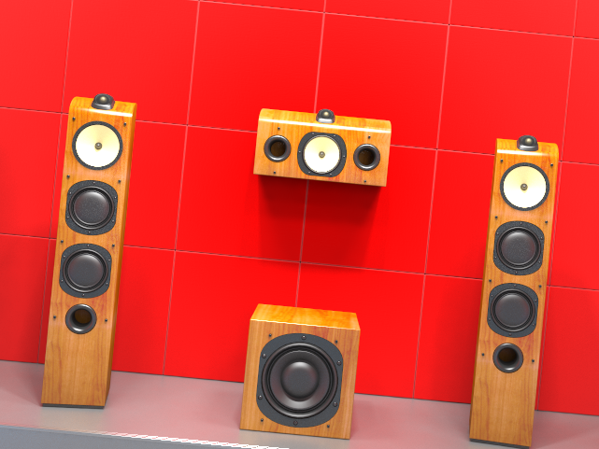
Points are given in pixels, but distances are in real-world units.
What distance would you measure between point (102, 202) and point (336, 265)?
1.00 m

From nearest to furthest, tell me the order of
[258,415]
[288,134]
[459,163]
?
[258,415]
[288,134]
[459,163]

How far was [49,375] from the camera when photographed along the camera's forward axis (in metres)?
2.78

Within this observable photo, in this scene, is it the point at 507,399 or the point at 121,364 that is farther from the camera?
the point at 121,364

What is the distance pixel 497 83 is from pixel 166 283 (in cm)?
154

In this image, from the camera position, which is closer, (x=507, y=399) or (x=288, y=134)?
(x=507, y=399)

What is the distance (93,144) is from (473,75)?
4.89 feet

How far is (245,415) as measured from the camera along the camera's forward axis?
2722 mm

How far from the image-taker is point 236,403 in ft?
9.94

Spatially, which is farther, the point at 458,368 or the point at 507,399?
the point at 458,368

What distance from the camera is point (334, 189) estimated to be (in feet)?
10.8

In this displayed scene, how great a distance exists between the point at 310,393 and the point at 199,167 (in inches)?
41.7

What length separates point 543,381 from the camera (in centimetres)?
331

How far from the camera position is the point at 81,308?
278 cm

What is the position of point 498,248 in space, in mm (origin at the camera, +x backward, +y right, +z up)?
(-2769, 669, -81)

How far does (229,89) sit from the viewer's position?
328 centimetres

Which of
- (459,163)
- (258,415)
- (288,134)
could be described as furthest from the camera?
(459,163)

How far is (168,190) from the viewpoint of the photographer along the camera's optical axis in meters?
3.31

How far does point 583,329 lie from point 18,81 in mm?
2454

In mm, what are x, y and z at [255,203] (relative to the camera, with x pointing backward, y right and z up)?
(-3303, -174, 83)

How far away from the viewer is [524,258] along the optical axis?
9.02ft

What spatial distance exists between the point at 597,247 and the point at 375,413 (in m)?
1.11

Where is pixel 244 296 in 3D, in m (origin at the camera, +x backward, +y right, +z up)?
(-3.32, -0.22, -0.28)
